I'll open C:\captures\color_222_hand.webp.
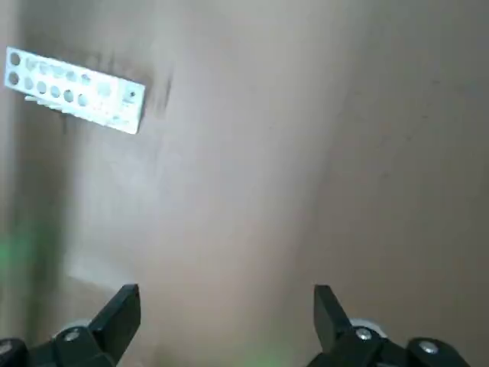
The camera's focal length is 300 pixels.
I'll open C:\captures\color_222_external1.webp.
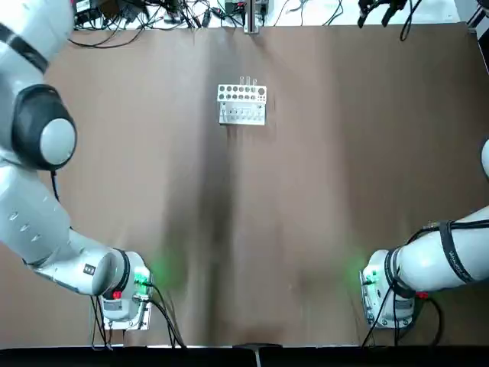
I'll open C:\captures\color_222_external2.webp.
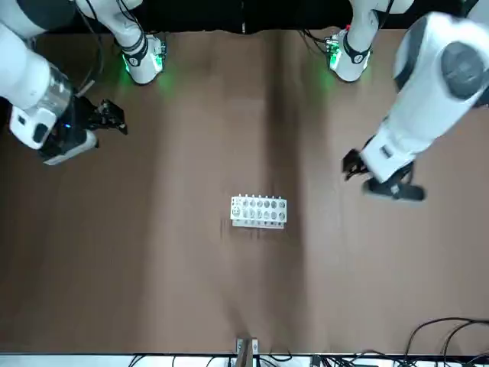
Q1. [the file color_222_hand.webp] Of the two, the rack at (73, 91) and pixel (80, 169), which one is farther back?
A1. Pixel (80, 169)

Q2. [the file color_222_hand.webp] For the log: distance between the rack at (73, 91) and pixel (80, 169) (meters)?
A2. Approximately 0.201 m

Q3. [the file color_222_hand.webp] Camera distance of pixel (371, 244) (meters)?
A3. Approximately 0.564 m

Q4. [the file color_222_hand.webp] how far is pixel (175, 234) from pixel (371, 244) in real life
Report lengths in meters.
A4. Approximately 0.401 m

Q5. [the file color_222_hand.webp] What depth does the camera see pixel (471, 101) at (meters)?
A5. Approximately 0.487 m

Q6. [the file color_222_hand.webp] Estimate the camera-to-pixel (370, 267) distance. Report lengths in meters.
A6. Approximately 0.574 m

